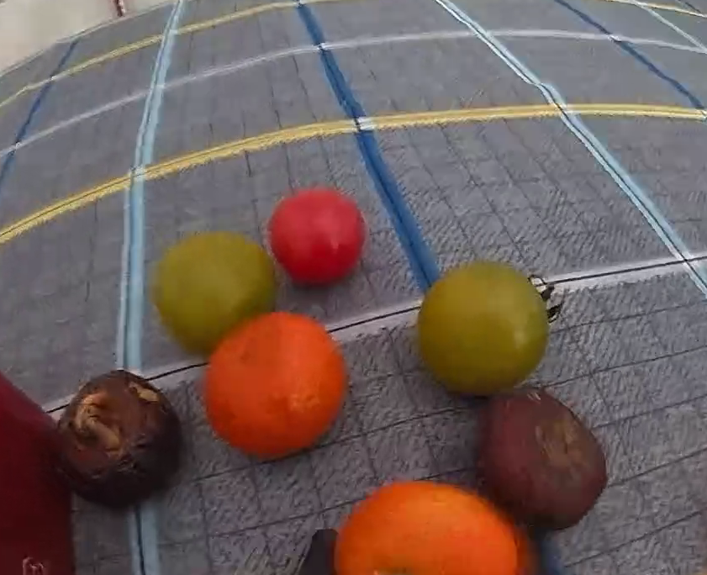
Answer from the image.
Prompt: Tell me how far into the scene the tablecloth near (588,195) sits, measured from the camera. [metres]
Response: Roughly 0.197 metres from the viewpoint.

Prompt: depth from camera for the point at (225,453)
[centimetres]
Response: Looks like 13.6 centimetres.

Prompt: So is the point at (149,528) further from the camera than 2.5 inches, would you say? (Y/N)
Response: Y

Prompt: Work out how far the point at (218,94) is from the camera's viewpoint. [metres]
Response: It's about 0.273 metres away.

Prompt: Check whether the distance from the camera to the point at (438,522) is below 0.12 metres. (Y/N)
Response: Y

